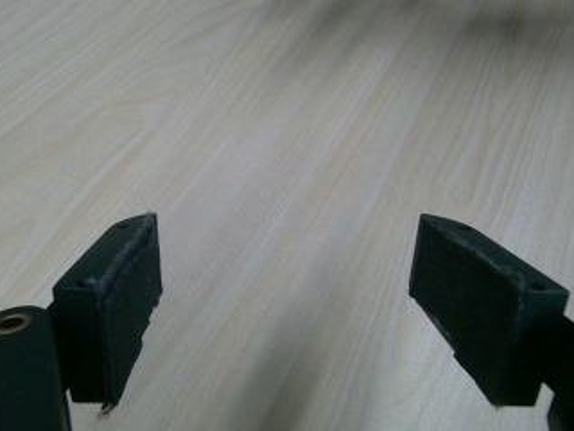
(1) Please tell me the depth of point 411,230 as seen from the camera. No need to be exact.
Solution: That's 7 in.
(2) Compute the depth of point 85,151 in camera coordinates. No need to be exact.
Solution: Around 7 in.
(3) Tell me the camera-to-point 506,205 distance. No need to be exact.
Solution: Point 506,205 sits about 8 in away.
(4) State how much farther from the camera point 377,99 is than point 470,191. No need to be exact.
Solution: by 1 in
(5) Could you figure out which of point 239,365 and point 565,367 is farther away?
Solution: Point 239,365 is farther.
